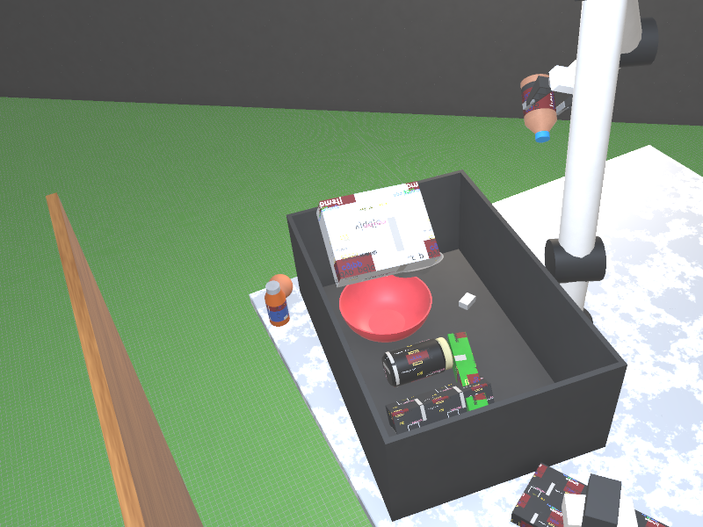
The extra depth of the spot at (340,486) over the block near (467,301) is 0.65 m.
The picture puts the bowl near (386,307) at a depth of 1.51 m.
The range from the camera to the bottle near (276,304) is 1.46 m.
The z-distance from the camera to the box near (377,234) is 1.36 m.
